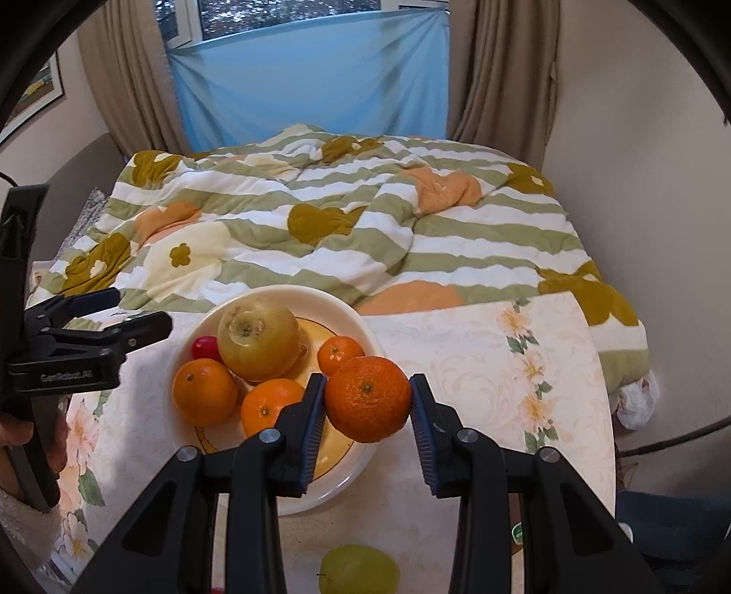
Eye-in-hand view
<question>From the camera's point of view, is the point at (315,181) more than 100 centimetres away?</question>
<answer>nope</answer>
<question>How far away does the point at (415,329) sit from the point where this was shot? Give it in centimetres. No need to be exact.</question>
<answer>28 centimetres</answer>
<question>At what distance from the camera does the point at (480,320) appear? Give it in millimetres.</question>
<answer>277 millimetres</answer>
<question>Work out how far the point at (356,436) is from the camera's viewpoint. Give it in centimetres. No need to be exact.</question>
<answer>10 centimetres</answer>
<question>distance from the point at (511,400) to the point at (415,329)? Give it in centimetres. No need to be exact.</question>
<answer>12 centimetres</answer>
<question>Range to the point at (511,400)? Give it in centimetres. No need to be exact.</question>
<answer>22 centimetres</answer>
